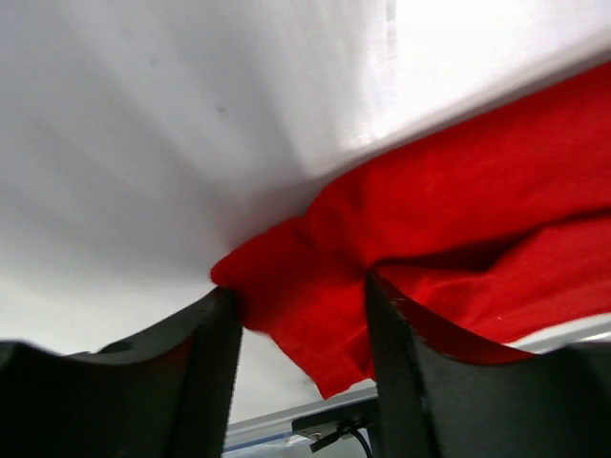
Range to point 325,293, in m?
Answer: approximately 0.148 m
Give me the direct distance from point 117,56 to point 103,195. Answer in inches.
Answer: approximately 1.8 in
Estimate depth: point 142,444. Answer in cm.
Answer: approximately 6.0 cm
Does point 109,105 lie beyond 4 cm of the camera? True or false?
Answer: true
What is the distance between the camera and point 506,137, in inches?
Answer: approximately 4.3 in
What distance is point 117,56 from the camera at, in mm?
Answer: approximately 81 mm
